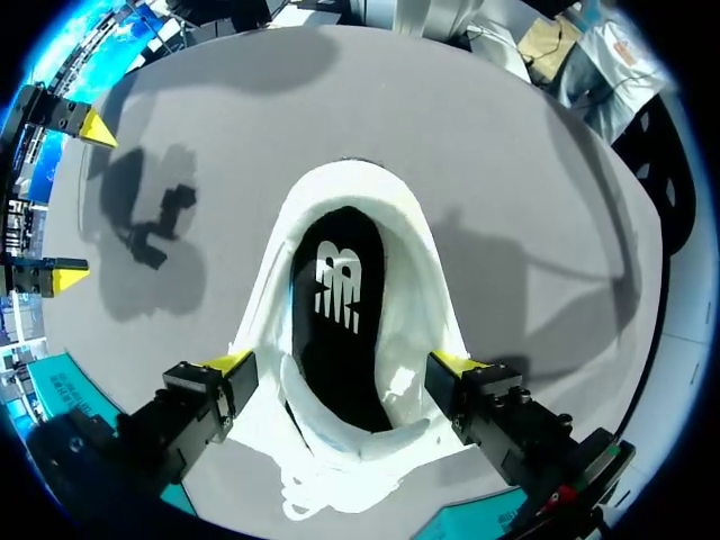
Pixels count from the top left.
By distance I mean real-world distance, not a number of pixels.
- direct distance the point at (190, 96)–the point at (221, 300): 10.3 inches
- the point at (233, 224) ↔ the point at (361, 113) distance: 6.1 inches
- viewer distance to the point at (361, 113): 7.4 inches
